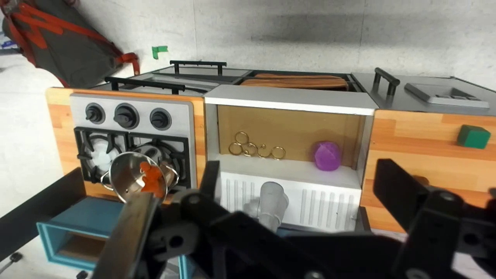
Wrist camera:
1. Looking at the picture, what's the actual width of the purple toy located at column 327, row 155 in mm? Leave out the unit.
59
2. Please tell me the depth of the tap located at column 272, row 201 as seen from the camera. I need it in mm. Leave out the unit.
558
